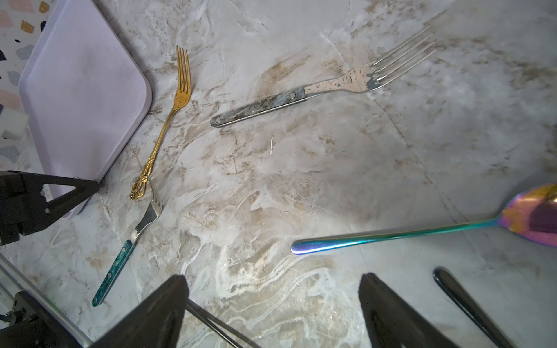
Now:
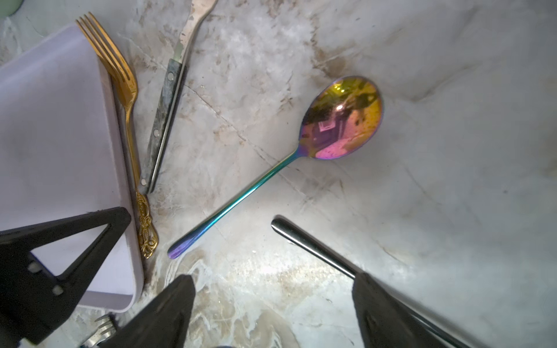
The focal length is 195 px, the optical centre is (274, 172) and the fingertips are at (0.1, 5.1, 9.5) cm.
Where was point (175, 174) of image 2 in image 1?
[330, 179]
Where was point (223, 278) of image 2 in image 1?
[346, 297]
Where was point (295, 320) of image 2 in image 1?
out of view
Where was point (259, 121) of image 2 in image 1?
[457, 172]
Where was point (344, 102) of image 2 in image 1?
out of view
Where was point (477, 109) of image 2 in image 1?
out of view
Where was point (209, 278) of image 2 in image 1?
[328, 290]
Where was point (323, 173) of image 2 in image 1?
[518, 251]
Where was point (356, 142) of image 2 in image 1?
out of view
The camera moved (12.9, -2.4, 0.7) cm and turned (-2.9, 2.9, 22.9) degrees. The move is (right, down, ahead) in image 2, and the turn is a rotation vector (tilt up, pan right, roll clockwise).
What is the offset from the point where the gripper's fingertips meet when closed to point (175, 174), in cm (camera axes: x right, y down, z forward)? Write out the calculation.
In image 1: (330, 179)
Lens distortion: small
With the camera's turn undone = (330, 179) rotated by (2.9, -2.9, -22.9) degrees = (316, 149)
Disparity in x = 316 - 175 = 141 px
Pixels from centre = 316 - 274 = 42 px
Depth = (focal length × move right - pixels from centre × move ahead) / disparity = (195 × 12.9 - 42 × 0.7) / 141 = (2515.5 - 29.4) / 141 = 2486.1 / 141 = 17.6 cm
Right of the camera = (x - centre x) × depth / focal length = (175 - 274) × 17.6 / 195 = -8.9 cm
Down from the camera = (y - centre y) × depth / focal length = (174 - 172) × 17.6 / 195 = 0.2 cm
From the fingertips = (right, down, depth) - fingertips = (-8.9, 0.2, 17.6) - (0.1, 5.1, 9.5) = (-9.0, -4.9, 8.1) cm
If I closed now, would that point be between the fingertips? no
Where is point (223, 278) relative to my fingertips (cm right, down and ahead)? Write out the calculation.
In image 1: (346, 297)
Lens distortion: small
With the camera's turn undone = (346, 297) rotated by (2.9, -2.9, -22.9) degrees = (372, 247)
Disparity in x = 372 - 223 = 149 px
Pixels from centre = 372 - 274 = 98 px
Depth = (focal length × move right - pixels from centre × move ahead) / disparity = (195 × 12.9 - 98 × 0.7) / 149 = (2515.5 - 68.6) / 149 = 2446.9 / 149 = 16.4 cm
Right of the camera ≈ -4.3 cm
Down from the camera ≈ 8.3 cm
From the fingertips = (right, down, depth) - fingertips = (-4.3, 8.3, 16.4) - (0.1, 5.1, 9.5) = (-4.4, 3.2, 6.9) cm
If I closed now, would that point be between the fingertips? no
